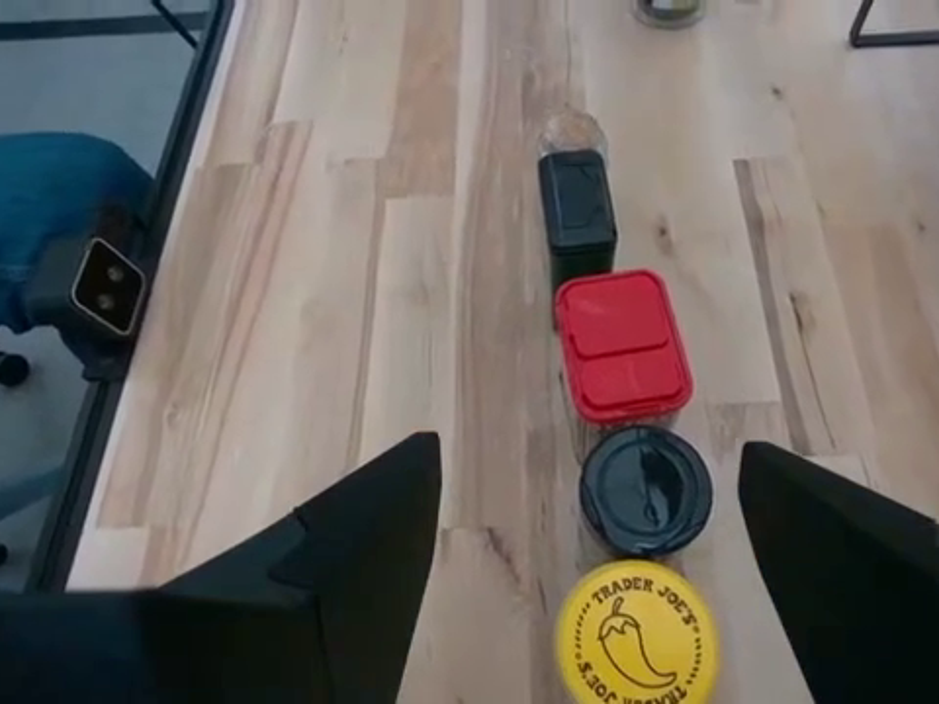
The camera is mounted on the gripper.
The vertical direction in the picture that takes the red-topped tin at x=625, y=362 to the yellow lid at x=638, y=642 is down.
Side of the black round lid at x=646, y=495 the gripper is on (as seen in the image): left
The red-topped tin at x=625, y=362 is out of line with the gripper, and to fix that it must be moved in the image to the left.
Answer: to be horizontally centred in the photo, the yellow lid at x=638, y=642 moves left.
